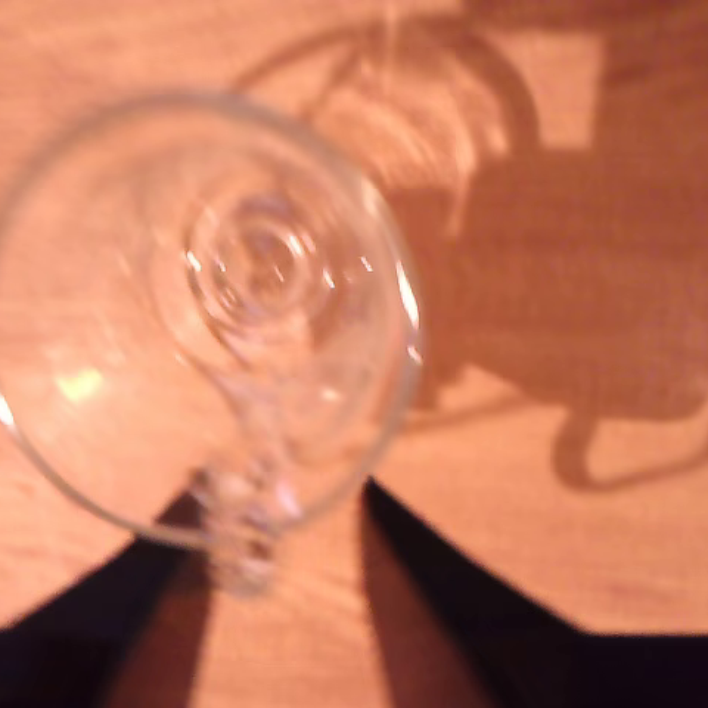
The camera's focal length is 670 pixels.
For the cup located at <136, 295>, is its width over 9.1 centimetres? (Y/N)
Y.
From this vantage point, how far off is the cup located at <136, 295>? Use a full sentence.
Judging by eye, the cup located at <136, 295> is 20.9 centimetres from the camera.
